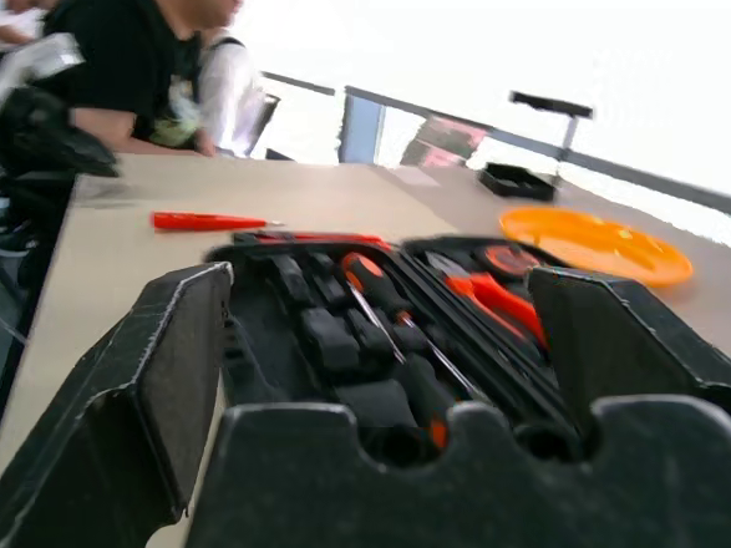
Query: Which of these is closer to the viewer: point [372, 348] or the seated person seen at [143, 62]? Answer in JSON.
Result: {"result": "point [372, 348]"}
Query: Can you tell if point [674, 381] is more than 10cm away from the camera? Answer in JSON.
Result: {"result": false}
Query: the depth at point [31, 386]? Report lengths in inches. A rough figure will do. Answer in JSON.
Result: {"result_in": 9}
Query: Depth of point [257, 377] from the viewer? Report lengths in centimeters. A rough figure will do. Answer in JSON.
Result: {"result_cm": 23}
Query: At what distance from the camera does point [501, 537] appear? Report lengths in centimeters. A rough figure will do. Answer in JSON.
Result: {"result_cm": 4}
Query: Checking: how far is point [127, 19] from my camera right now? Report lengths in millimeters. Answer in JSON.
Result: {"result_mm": 825}
